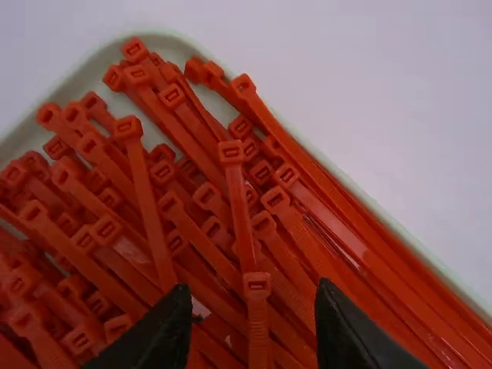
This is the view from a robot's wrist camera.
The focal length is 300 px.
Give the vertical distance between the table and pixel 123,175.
2.0 cm

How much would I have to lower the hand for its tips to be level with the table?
3.4 cm

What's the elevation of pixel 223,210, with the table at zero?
1.9 cm

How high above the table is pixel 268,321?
2.0 cm

